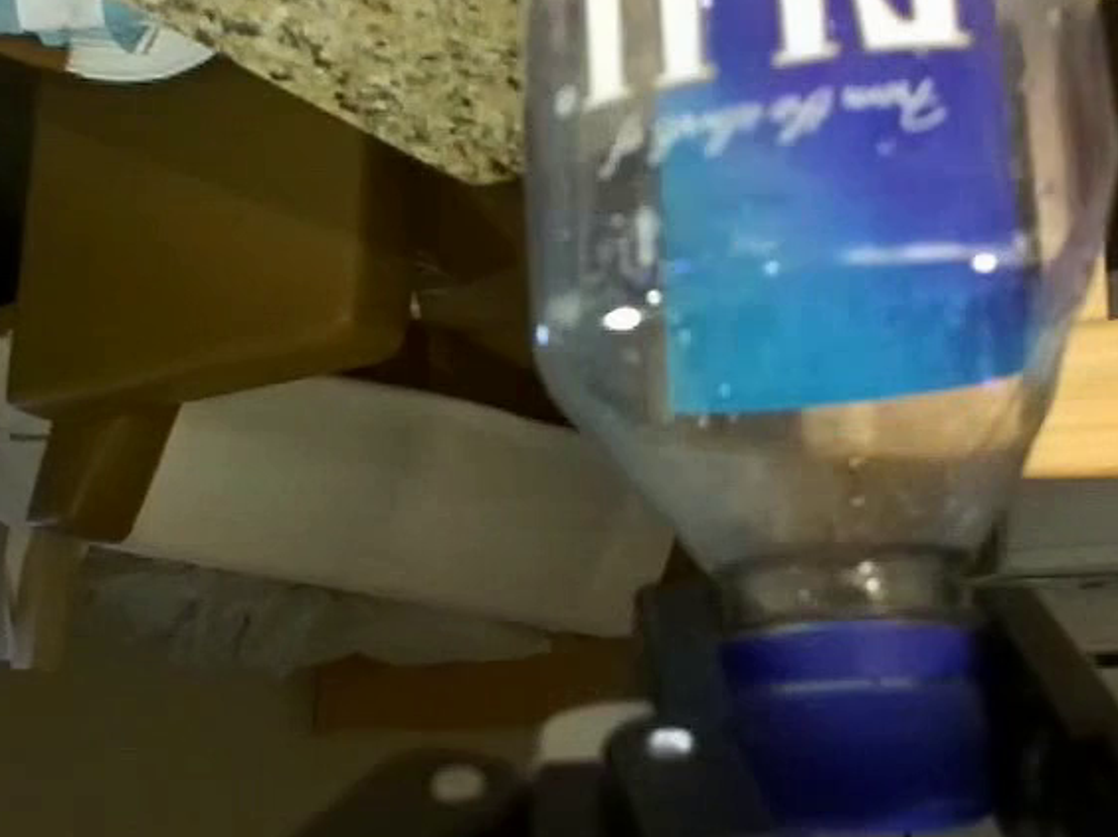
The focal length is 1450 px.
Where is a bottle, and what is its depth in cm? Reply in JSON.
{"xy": [822, 113], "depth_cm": 15.4}
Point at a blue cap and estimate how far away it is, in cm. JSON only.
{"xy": [857, 697], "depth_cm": 15.4}
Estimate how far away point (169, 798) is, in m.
3.93
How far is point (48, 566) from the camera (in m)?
2.46
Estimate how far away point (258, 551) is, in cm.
216.8
